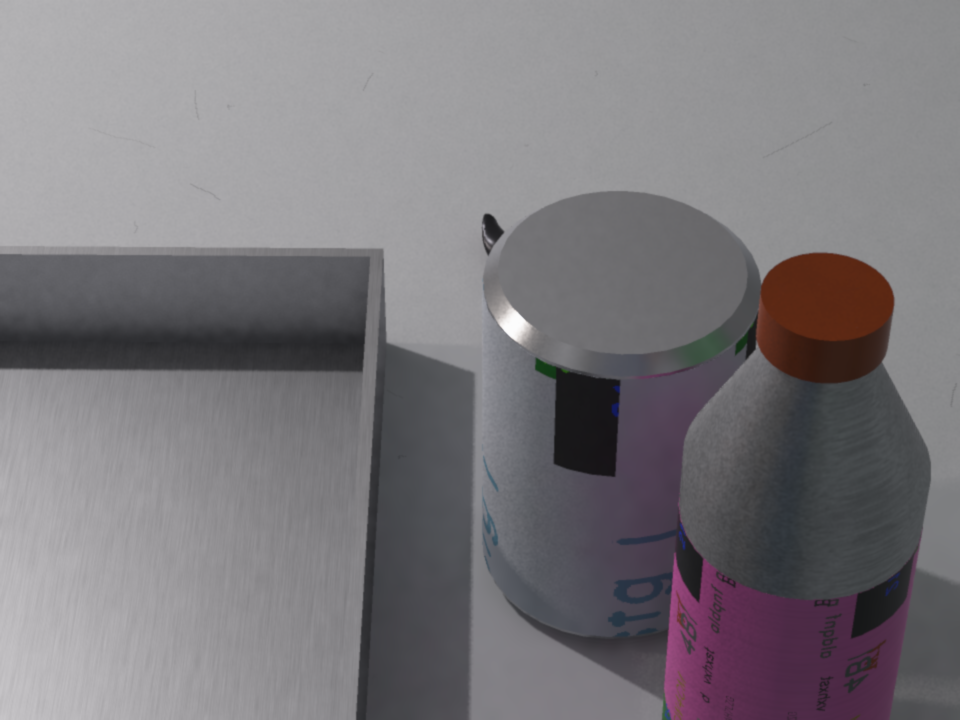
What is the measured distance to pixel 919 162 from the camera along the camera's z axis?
2.871ft

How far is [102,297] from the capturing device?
0.790 meters

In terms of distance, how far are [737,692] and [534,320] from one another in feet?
0.358

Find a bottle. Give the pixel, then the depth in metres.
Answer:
(799, 513), 0.577 metres

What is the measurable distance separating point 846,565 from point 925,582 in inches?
6.12

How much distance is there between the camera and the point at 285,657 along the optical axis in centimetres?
70.7

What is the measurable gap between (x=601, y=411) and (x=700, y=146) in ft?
0.825

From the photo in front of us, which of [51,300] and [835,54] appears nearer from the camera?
[51,300]

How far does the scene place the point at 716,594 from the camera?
603 millimetres

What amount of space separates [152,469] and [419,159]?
0.567 feet

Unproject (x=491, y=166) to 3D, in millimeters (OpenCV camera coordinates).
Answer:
(4, -67, 873)

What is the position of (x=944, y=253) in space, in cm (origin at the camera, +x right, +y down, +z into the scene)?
(15.5, -3.6, 84.0)

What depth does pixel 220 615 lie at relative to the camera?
28.29 inches

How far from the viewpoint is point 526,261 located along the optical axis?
668 millimetres

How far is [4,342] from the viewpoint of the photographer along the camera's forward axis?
803mm

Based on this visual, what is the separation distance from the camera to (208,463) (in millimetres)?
763

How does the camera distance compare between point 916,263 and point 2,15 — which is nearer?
point 916,263

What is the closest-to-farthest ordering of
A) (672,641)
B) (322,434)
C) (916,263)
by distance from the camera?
(672,641) < (322,434) < (916,263)
